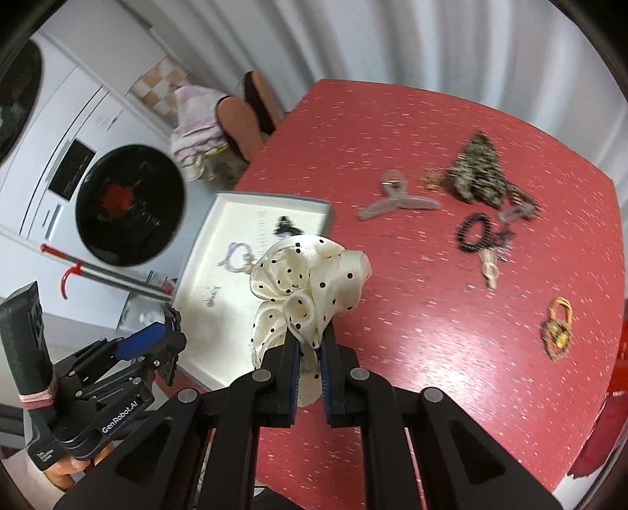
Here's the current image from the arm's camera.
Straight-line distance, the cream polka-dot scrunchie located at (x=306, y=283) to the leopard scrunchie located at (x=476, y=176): 0.286 m.
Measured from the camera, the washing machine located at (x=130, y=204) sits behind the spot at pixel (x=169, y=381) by 0.526 m.
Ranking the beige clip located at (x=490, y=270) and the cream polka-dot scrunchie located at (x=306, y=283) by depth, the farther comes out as the beige clip.
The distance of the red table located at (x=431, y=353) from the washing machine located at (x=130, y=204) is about 1.004 m.
